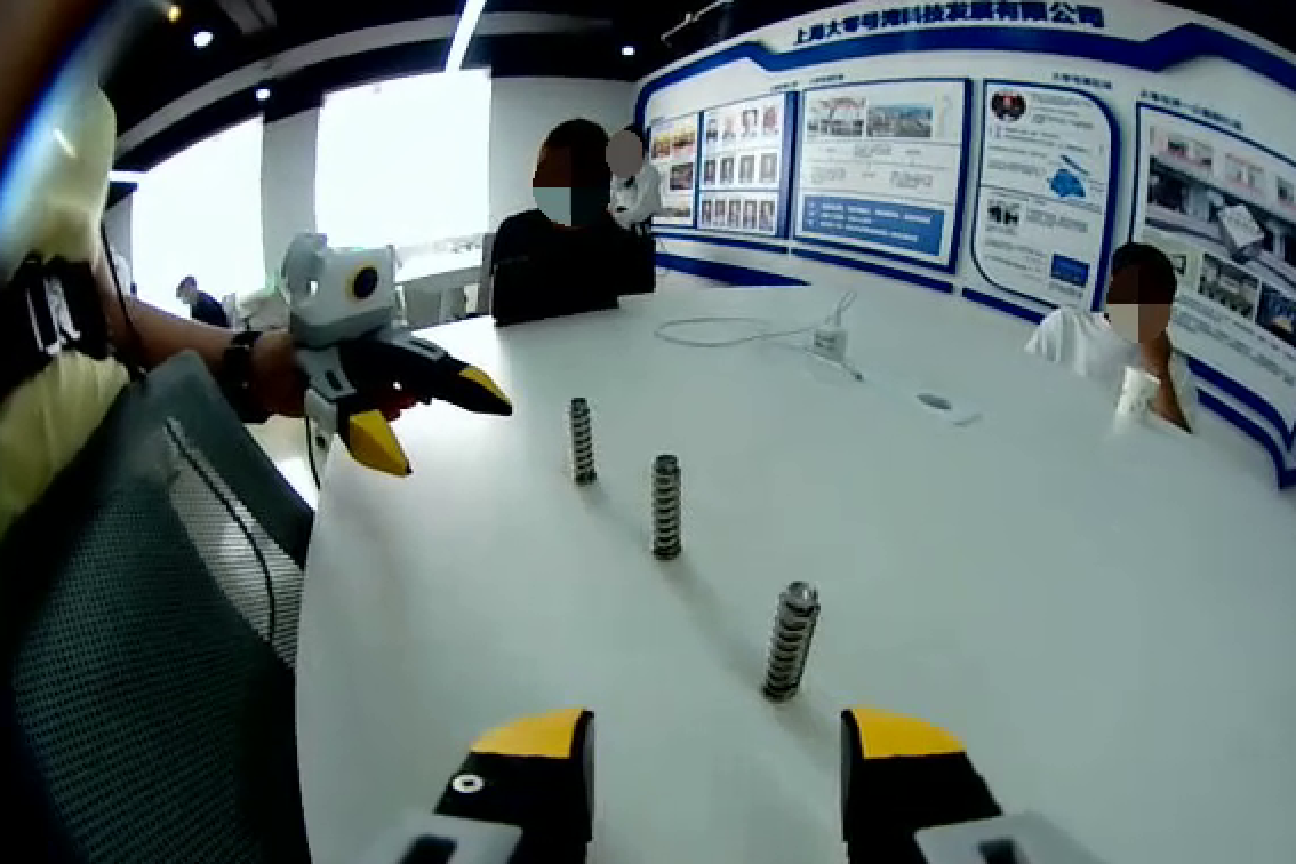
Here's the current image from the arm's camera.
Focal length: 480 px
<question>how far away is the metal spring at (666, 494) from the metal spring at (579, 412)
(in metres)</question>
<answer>As the crow flies, the metal spring at (579, 412) to the metal spring at (666, 494) is 0.097 m.</answer>
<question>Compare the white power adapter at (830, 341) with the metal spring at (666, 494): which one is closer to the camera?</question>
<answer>Out of the white power adapter at (830, 341) and the metal spring at (666, 494), closest to the camera is the metal spring.</answer>
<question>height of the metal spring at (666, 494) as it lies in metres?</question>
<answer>As it sits, the metal spring at (666, 494) is 0.056 m tall.</answer>
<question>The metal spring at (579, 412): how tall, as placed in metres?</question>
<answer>In this pose, the height of the metal spring at (579, 412) is 0.052 m.</answer>
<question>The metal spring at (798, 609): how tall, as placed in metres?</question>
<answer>In this pose, the height of the metal spring at (798, 609) is 0.058 m.</answer>
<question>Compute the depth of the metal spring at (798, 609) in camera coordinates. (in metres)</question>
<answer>In this image, the depth of the metal spring at (798, 609) is roughly 0.158 m.</answer>
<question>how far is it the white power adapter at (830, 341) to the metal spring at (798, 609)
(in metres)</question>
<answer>The distance of the white power adapter at (830, 341) from the metal spring at (798, 609) is about 0.490 m.</answer>
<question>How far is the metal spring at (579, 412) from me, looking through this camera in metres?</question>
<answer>From where the picture was taken, the metal spring at (579, 412) is about 0.293 m away.</answer>
